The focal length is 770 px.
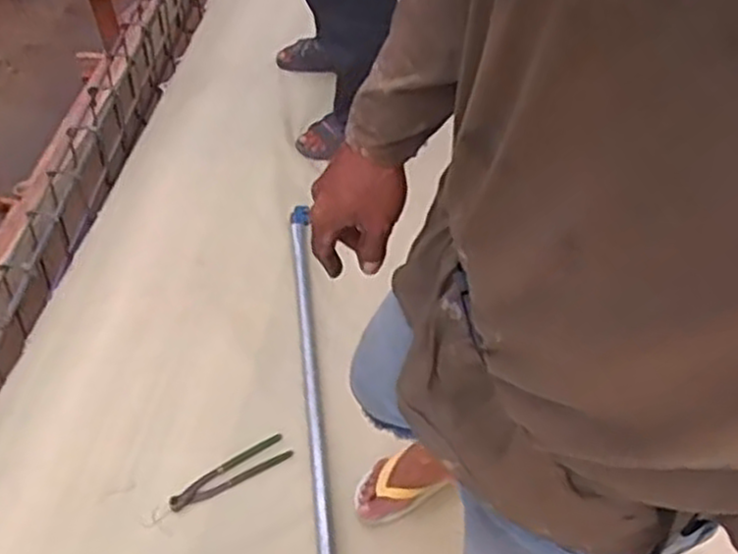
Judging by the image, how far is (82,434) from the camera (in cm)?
154.1

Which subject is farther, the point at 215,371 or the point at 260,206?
the point at 260,206

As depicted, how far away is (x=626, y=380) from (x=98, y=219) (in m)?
1.75

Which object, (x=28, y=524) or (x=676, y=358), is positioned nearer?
(x=676, y=358)

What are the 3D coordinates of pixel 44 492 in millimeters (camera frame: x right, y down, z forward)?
(-601, 399, 1443)

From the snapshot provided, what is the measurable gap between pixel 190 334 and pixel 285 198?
48.4 centimetres

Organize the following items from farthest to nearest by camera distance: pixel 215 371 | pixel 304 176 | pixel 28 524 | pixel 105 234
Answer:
pixel 304 176 > pixel 105 234 > pixel 215 371 > pixel 28 524

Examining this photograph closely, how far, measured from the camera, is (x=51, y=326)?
1.67 metres

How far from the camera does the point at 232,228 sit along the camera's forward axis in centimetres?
195.8

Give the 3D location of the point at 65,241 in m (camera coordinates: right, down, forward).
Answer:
(-0.705, -0.083, 1.807)

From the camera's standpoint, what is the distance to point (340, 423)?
4.737 feet

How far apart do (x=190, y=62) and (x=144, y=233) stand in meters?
0.75

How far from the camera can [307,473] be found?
144.2 centimetres

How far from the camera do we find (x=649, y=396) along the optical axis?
305 mm

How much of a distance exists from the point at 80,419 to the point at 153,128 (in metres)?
0.90

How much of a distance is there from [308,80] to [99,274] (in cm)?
94.9

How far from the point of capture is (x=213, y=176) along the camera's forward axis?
6.806 feet

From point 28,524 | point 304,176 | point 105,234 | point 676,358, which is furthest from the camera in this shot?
point 304,176

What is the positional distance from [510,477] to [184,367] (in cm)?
128.3

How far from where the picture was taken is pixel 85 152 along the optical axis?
1909 mm

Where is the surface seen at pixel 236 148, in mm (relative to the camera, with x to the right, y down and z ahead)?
(-369, -355, 2152)

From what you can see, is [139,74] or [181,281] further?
[139,74]

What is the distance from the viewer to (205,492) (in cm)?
142.6
